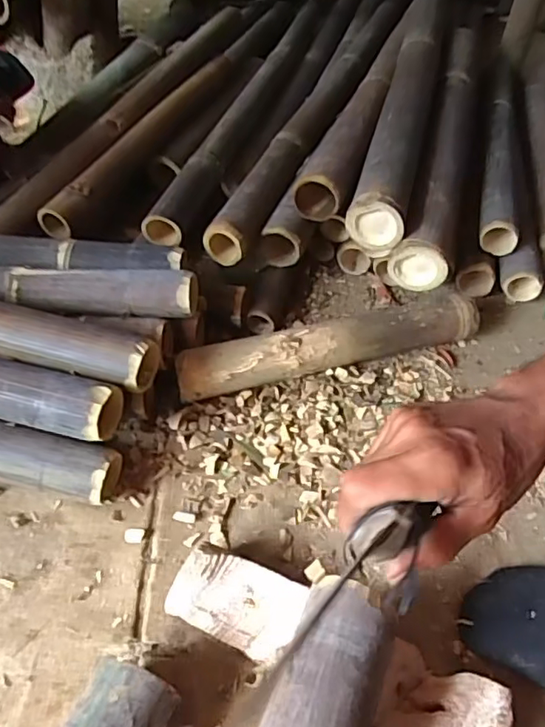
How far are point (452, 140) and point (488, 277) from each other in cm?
23.7

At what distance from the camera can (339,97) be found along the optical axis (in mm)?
1193

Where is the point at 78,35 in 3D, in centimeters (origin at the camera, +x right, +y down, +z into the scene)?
(-40.1, -68.6, 116.1)

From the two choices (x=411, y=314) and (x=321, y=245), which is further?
(x=321, y=245)

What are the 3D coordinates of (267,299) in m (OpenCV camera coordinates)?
(-0.004, -0.093, 0.796)

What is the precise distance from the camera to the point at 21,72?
0.92 meters

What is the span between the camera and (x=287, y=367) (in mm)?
693

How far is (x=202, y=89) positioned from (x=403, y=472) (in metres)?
1.02

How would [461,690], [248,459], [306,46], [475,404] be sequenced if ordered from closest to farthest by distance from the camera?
[475,404] < [461,690] < [248,459] < [306,46]

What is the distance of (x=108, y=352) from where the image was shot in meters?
0.60

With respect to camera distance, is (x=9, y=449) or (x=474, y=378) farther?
(x=474, y=378)

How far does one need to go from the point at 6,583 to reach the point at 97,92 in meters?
0.96

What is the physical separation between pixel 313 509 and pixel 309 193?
42.8cm

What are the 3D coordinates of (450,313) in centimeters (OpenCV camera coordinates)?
(24.1, -6.9, 72.5)

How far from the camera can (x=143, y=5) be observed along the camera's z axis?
176.2 cm

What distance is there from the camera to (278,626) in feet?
1.70

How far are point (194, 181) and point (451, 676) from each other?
74.1 cm

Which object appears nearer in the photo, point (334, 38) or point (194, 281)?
point (194, 281)

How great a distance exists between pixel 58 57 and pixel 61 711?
118.5 centimetres

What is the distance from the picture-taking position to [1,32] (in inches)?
44.79

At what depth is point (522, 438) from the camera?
329mm

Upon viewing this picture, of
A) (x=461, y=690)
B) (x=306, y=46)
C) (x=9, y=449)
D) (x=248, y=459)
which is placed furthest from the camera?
(x=306, y=46)

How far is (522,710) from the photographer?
1.584 ft
